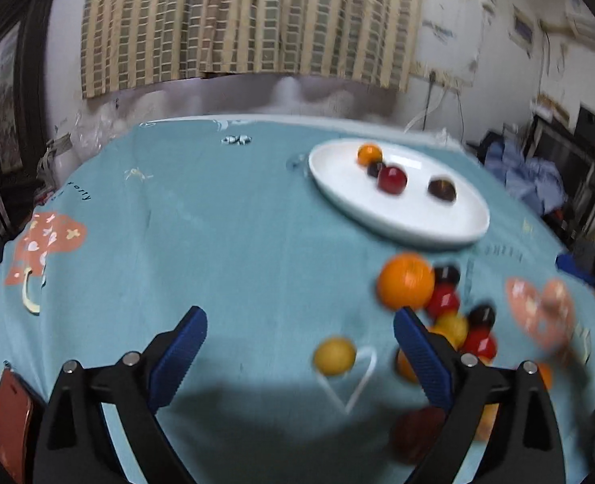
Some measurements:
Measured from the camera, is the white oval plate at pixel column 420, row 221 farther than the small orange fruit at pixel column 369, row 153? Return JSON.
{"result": false}

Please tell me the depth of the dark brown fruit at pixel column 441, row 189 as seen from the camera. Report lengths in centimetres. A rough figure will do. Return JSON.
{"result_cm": 30}

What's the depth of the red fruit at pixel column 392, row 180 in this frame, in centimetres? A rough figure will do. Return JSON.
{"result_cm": 28}

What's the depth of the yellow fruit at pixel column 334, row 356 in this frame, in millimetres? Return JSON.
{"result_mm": 131}

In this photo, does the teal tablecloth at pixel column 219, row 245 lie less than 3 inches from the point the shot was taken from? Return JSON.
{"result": false}

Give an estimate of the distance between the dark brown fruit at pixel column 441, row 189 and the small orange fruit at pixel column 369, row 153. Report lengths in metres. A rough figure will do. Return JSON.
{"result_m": 0.12}

